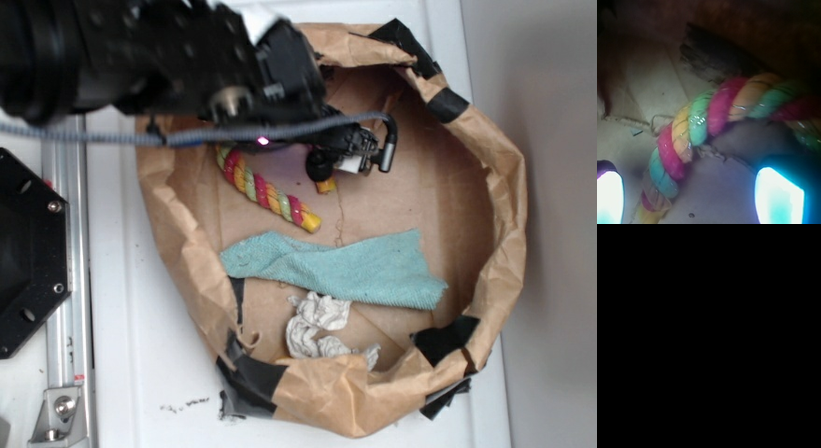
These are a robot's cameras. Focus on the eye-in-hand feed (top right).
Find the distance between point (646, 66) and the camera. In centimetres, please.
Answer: Its depth is about 9.9 cm.
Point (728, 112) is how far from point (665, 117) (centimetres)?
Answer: About 4.0 cm.
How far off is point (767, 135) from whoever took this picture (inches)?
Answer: The depth is 3.6 in.
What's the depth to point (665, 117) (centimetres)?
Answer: I'd estimate 9.4 cm.
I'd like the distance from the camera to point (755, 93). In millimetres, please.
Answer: It's 67 mm away.
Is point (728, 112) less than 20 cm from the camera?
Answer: yep
